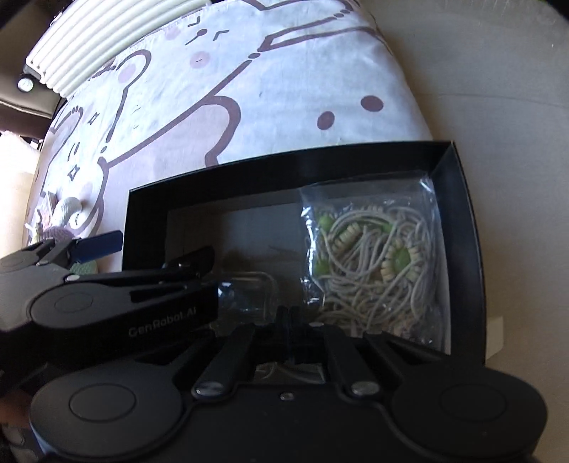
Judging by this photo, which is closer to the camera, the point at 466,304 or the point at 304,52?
the point at 466,304

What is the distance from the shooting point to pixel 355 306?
14.2cm

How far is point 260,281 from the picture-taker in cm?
17.2

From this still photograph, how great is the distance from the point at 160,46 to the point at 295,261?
0.32m

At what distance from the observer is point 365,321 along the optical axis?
0.458 ft

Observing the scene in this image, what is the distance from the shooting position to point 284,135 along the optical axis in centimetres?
17.3

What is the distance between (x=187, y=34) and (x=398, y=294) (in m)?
0.35

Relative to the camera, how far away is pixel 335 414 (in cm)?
4.6

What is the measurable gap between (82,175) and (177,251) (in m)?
0.19

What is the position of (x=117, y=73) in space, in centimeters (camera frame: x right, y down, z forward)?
(-24.4, -24.4, 25.7)

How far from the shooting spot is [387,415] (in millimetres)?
44

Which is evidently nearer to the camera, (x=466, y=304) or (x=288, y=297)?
(x=466, y=304)

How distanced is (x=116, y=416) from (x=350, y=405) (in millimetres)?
51

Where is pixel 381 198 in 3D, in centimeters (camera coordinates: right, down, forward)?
(5.6, -2.6, 14.6)

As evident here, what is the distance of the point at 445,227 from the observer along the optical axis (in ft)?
0.43

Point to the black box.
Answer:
(459, 199)

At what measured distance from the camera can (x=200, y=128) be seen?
19.4 cm
